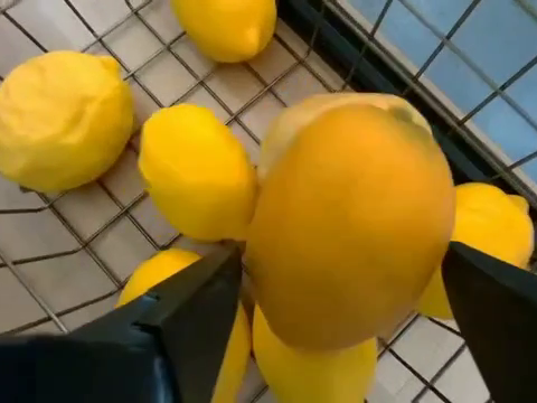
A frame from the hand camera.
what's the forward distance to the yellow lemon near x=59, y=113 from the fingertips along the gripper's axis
6.1 centimeters.
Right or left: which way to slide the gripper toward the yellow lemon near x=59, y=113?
Left.
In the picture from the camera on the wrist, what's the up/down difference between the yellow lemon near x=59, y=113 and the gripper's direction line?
Up 3.6 centimeters.
